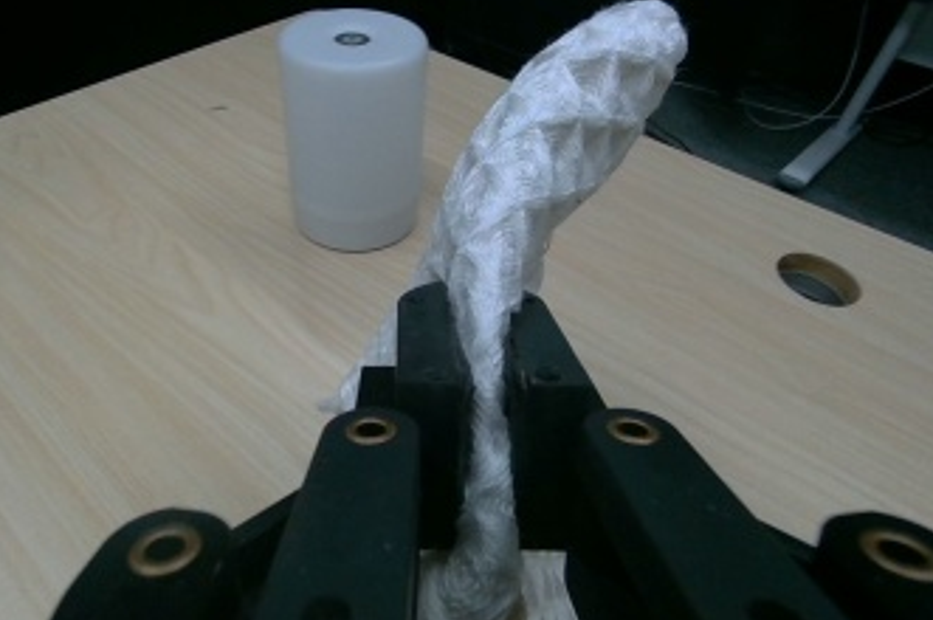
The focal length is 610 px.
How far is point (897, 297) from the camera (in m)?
0.377
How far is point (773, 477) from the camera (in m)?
0.285
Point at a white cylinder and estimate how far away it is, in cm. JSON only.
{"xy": [350, 49], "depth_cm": 32.0}
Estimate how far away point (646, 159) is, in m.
0.480
